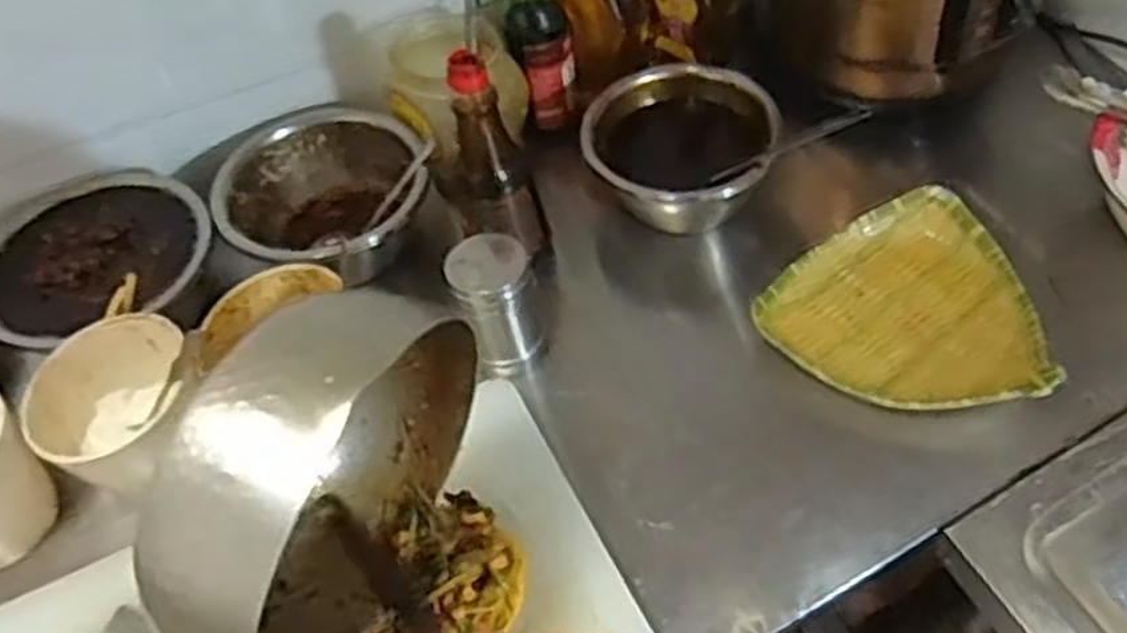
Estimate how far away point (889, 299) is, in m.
0.79
